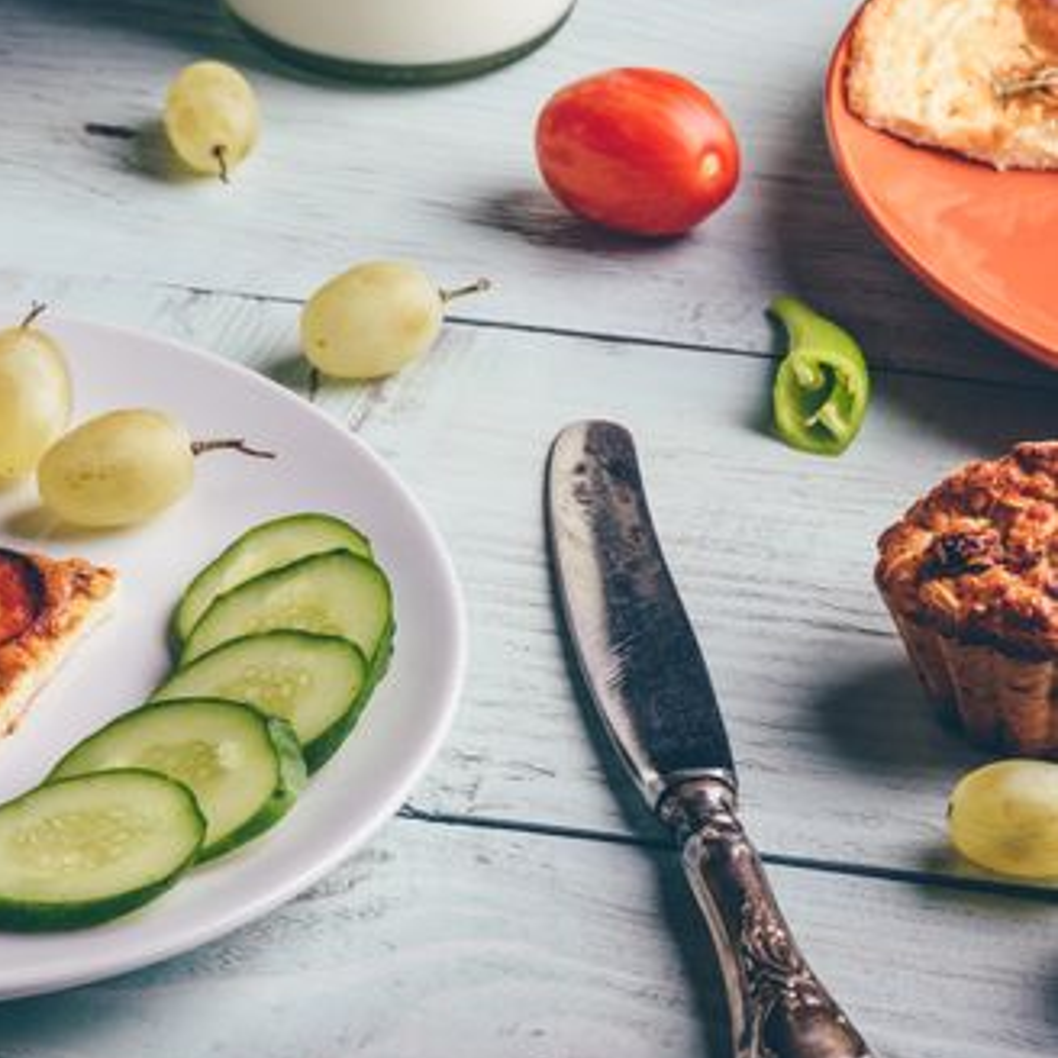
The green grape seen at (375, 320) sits 76 cm from the camera.
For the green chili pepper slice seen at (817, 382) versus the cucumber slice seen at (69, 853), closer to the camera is the cucumber slice.
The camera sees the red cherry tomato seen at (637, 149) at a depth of 80 cm.
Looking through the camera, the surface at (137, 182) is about 84 cm away.
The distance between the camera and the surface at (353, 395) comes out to 77 cm.
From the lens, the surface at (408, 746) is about 64 cm away.
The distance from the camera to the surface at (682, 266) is 82 cm.
